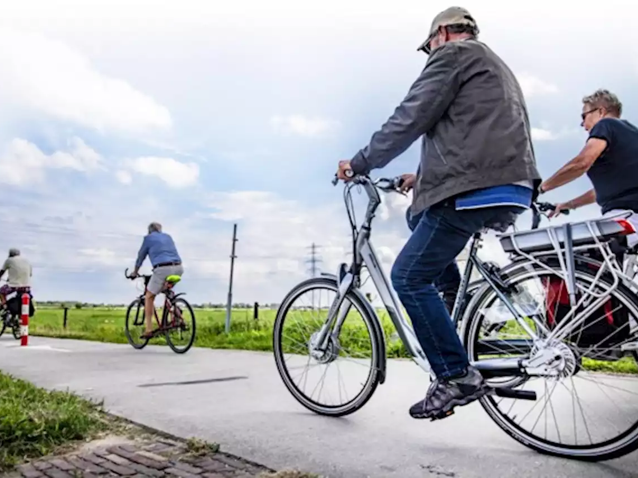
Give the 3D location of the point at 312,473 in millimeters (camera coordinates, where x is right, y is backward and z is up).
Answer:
(-17, -1590, -604)

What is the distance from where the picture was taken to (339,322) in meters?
2.33

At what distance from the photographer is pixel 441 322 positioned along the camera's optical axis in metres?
1.87

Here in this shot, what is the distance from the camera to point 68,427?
1.93 metres

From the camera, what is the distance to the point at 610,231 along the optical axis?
166 cm

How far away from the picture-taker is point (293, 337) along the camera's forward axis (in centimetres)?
250

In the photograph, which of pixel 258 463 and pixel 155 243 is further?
pixel 155 243

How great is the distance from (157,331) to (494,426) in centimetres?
408

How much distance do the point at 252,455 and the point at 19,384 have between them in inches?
65.4

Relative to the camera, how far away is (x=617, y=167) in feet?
8.07

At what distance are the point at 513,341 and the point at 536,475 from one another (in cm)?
41

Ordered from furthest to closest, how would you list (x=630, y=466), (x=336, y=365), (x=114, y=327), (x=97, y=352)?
(x=114, y=327), (x=97, y=352), (x=336, y=365), (x=630, y=466)

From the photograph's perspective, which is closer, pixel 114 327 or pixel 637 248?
pixel 637 248

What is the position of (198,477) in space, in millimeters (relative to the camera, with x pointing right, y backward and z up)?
(-307, -1570, -609)

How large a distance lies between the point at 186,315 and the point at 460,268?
3926mm

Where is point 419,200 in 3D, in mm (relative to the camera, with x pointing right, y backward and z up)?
(296, -1834, 115)

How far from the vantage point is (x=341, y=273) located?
2355mm

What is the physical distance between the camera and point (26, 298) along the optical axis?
697cm

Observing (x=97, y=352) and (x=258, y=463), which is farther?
(x=97, y=352)

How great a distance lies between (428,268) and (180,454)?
91cm

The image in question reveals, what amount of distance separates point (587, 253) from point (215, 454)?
1.23 meters

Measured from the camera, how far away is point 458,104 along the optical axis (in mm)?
1804

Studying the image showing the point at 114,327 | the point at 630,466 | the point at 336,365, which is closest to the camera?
the point at 630,466
